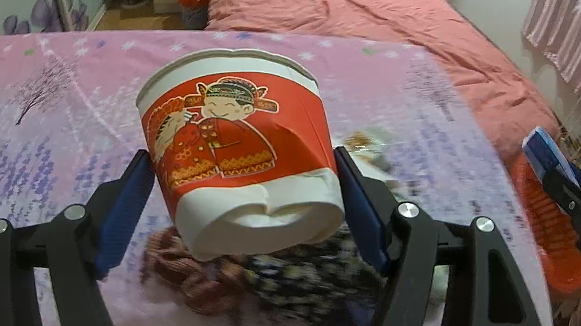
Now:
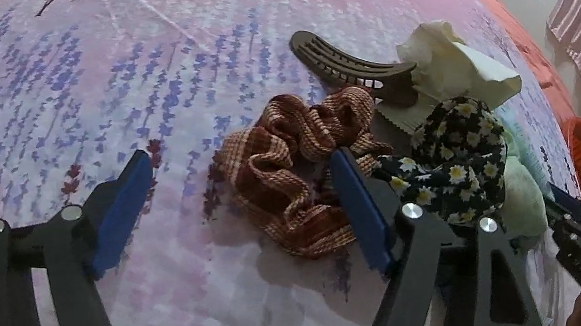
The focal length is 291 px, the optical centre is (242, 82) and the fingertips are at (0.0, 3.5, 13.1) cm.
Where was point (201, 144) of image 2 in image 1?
[138, 236]
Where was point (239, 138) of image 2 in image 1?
[154, 236]
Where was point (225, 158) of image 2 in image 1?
[147, 250]
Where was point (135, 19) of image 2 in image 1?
[90, 133]
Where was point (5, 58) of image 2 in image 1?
out of view
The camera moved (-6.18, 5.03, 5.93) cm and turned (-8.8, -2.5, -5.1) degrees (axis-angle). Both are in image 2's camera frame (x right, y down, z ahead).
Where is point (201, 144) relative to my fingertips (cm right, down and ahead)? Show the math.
Match in image 1: (138, 236)
Lens distortion: too large to triangulate
Depth by eye ~ 16.2 cm
Right of the camera = (x - centre x) * depth / focal length = (201 - 242) * 16.2 / 291 = -2.3 cm
Down from the camera = (y - centre y) * depth / focal length = (144 - 82) * 16.2 / 291 = 3.5 cm
Offset = (right, down, depth) - fingertips = (-2.3, 3.5, 16.2) - (0.0, 3.5, 13.1) = (-2.3, 0.0, 3.1) cm
Between the fingers? no
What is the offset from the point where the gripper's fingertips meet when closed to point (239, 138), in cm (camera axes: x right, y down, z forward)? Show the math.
Match in image 1: (154, 236)
Lens distortion: too large to triangulate
Depth by eye ~ 14.1 cm
Right of the camera = (x - centre x) * depth / focal length = (239 - 242) * 14.1 / 291 = -0.1 cm
Down from the camera = (y - centre y) * depth / focal length = (138 - 82) * 14.1 / 291 = 2.7 cm
Offset = (right, down, depth) - fingertips = (-0.1, 2.7, 14.1) - (0.0, 3.5, 13.1) = (-0.1, -0.8, 1.0) cm
Between the fingers? maybe
